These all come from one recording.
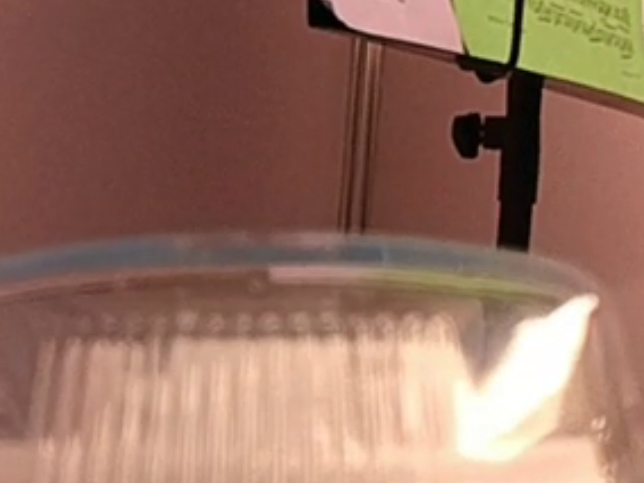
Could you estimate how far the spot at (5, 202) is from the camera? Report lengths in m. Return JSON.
{"result_m": 0.669}

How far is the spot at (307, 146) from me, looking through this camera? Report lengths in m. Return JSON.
{"result_m": 0.946}

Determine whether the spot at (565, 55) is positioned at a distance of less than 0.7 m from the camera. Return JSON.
{"result": true}

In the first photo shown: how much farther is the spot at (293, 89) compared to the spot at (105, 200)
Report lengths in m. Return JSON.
{"result_m": 0.170}

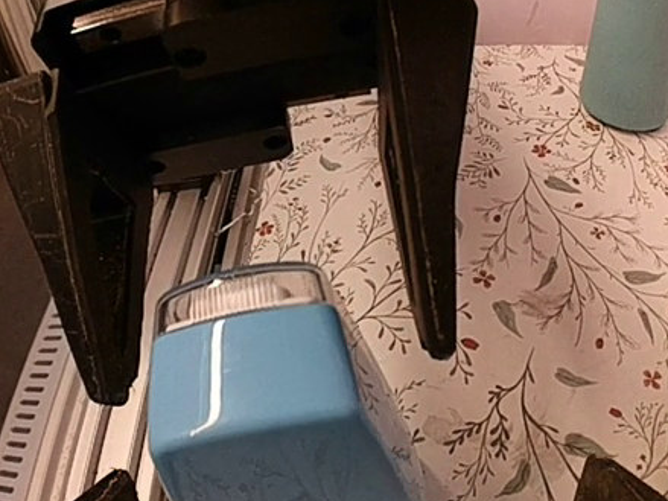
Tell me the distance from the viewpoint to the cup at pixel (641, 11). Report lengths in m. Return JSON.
{"result_m": 0.361}

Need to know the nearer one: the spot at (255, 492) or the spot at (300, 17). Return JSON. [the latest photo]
{"result": "spot at (255, 492)"}

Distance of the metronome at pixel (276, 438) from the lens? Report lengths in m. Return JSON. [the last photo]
{"result_m": 0.082}

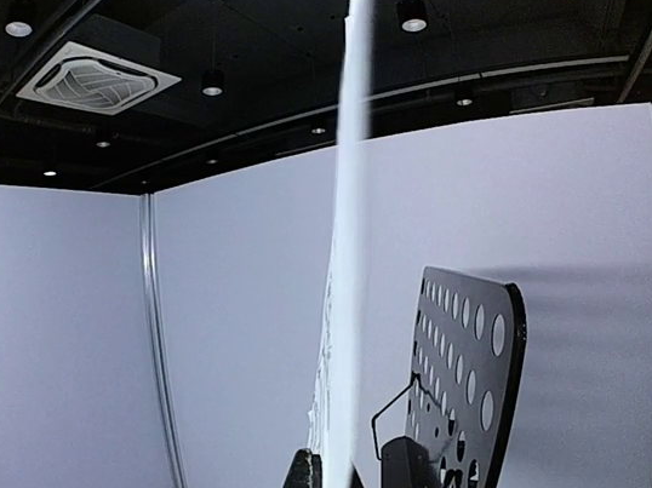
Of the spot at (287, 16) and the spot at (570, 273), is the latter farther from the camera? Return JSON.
{"result": false}

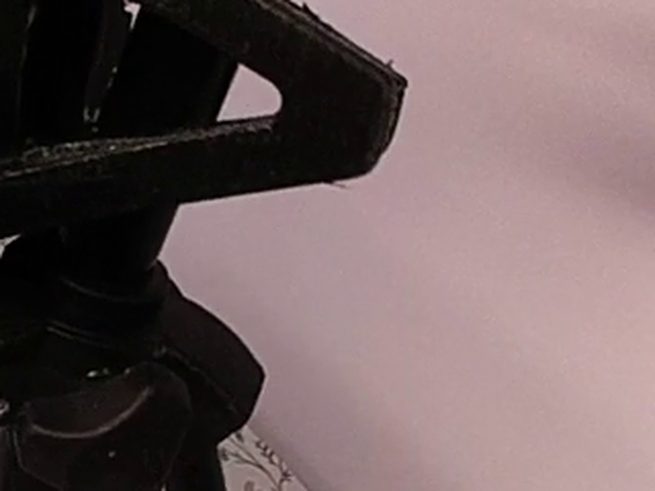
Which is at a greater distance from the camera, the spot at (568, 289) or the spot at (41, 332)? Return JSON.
{"result": "spot at (568, 289)"}

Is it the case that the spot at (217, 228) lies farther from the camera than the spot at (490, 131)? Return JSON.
{"result": true}

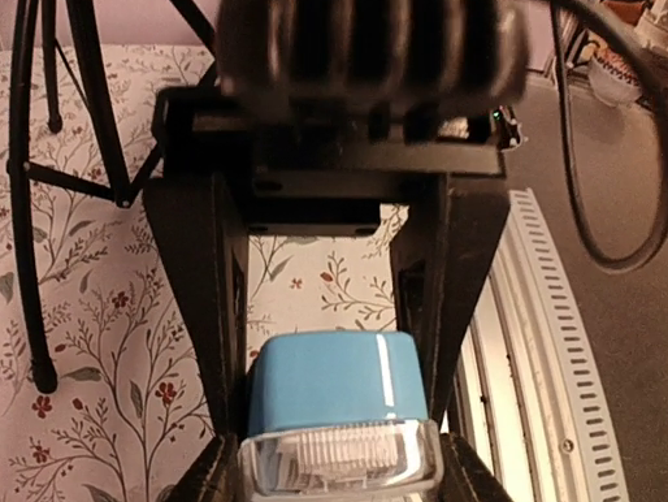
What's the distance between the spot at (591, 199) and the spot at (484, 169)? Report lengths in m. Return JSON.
{"result_m": 0.452}

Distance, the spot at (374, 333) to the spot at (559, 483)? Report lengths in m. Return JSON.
{"result_m": 0.264}

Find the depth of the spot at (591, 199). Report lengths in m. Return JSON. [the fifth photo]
{"result_m": 0.472}

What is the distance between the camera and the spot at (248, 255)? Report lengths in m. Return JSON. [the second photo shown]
{"result_m": 0.390}

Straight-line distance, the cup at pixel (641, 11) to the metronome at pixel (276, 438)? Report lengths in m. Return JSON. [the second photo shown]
{"result_m": 0.457}

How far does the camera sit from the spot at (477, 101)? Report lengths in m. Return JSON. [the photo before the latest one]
{"result_m": 0.481}

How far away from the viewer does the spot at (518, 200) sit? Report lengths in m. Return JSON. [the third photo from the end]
{"result_m": 0.633}

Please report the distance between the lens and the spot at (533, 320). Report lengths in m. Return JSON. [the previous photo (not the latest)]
{"result_m": 0.461}

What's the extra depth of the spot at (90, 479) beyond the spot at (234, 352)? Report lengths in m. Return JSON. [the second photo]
{"result_m": 0.182}

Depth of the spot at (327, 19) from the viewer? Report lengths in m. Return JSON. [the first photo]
{"result_m": 0.226}

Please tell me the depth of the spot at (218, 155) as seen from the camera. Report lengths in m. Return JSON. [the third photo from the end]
{"result_m": 4.434}

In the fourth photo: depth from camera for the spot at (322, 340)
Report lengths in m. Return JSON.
{"result_m": 0.554}

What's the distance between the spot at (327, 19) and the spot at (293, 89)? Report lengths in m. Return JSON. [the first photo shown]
{"result_m": 0.703}

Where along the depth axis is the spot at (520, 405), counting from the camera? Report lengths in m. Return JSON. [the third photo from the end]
{"result_m": 0.625}

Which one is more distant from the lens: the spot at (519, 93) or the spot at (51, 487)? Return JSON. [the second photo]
{"result": "spot at (519, 93)"}

